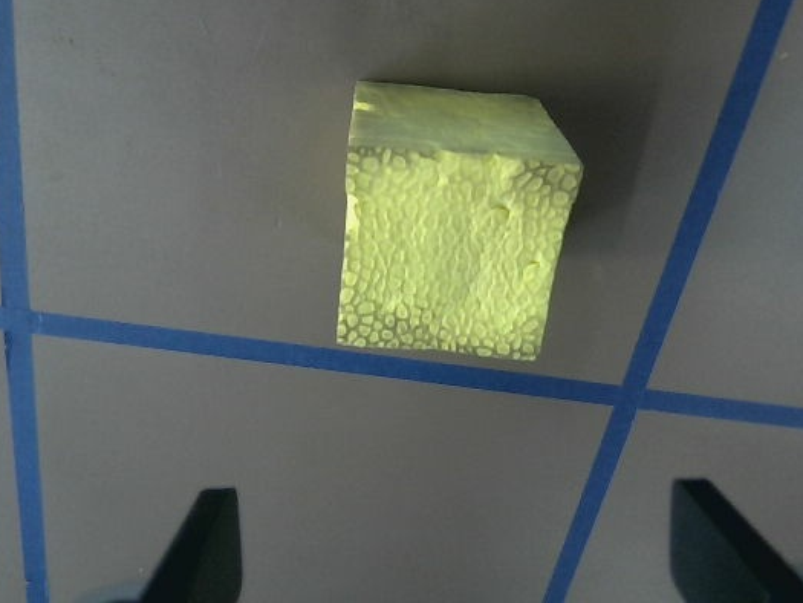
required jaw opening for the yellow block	2.2 inches
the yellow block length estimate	3.2 inches
